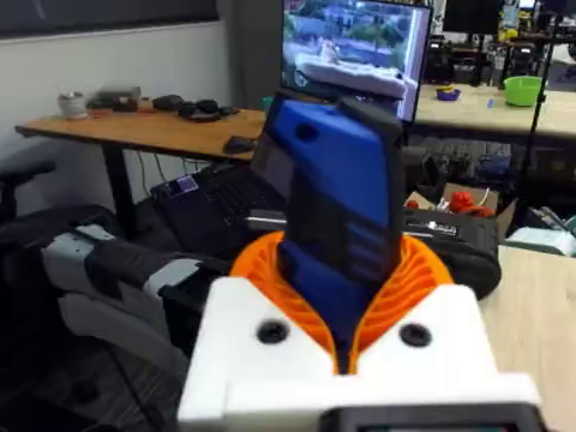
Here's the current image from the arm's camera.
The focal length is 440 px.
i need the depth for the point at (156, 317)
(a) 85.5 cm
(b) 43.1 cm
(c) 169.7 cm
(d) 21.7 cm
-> b
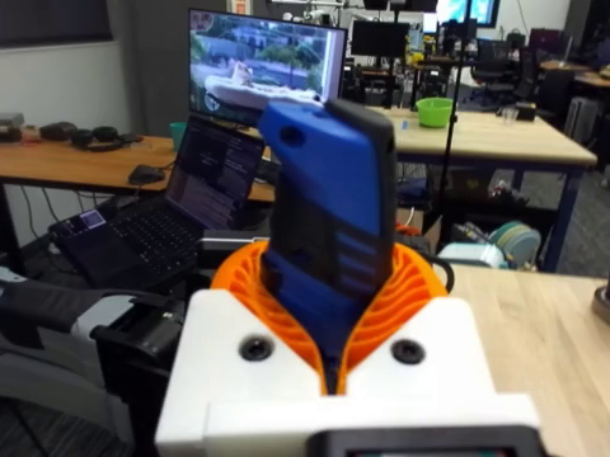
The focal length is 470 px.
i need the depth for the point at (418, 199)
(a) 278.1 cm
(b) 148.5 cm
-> a
